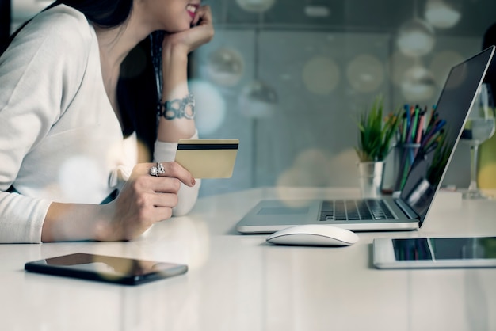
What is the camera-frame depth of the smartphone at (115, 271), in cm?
64.7
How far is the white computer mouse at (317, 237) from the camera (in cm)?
84.1
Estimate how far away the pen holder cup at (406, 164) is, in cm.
175.4
